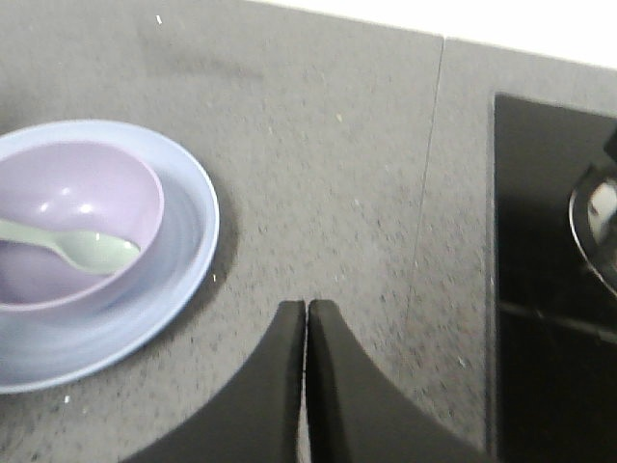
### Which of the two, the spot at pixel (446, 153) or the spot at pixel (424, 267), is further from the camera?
The spot at pixel (446, 153).

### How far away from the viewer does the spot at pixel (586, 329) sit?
About 13.4 inches.

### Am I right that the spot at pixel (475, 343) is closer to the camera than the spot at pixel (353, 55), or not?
Yes.

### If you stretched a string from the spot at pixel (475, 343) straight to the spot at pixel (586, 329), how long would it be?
About 3.3 inches.

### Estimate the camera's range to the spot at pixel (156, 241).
About 12.0 inches.

